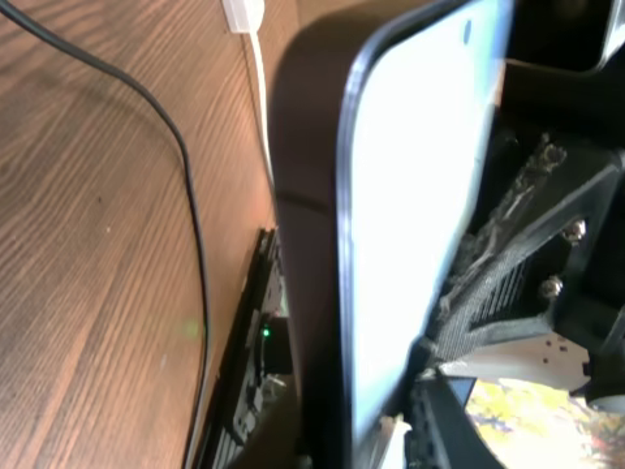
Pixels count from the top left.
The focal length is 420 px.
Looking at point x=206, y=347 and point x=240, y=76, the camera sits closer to point x=206, y=347.
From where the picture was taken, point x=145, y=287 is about 298 mm away.
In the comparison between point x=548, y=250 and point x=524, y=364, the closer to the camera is point x=548, y=250.
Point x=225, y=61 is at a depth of 430 mm.
